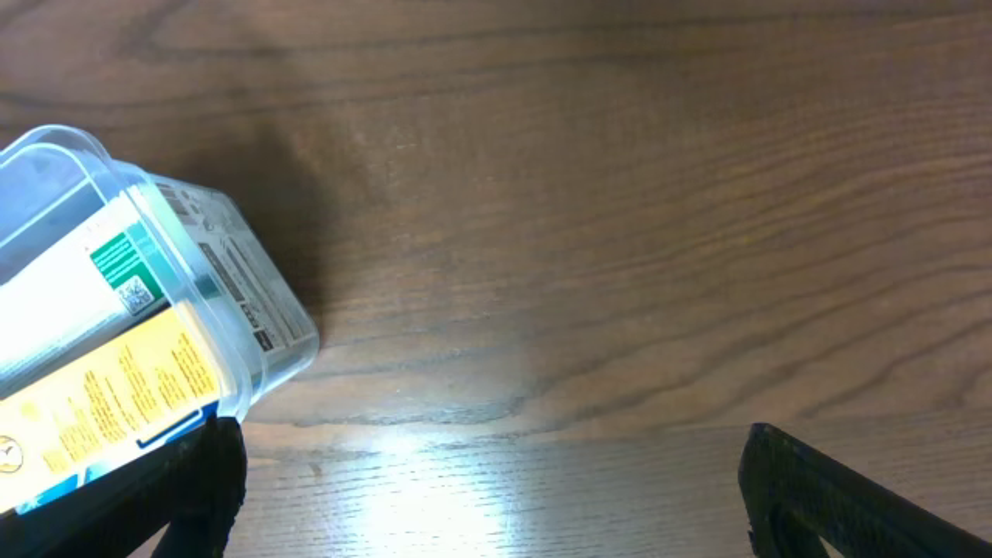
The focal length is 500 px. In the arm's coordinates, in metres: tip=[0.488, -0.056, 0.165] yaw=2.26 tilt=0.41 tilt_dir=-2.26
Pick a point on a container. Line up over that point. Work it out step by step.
Container: at (129, 241)
Where the gripper would land: (520, 335)
Offset right in the picture ≈ -0.149 m
Offset up in the picture ≈ 0.046 m
Picture right, in the arm's axes = (cos(yaw), sin(yaw)) = (cos(2.26), sin(2.26)) = (-0.636, 0.772)
Picture up, in the arm's axes = (-sin(yaw), cos(yaw)) = (-0.772, -0.636)
Move = offset right · picture right + offset up · picture up = -0.149 · (-0.636, 0.772) + 0.046 · (-0.772, -0.636) = (0.059, -0.144) m
Target = tip + move = (0.488, -0.056) + (0.059, -0.144) = (0.547, -0.200) m
Length of the move = √(0.059² + (-0.144)²) = 0.156 m
Lined up before the move (within 0.02 m)? 0.156 ≥ 0.02, so no
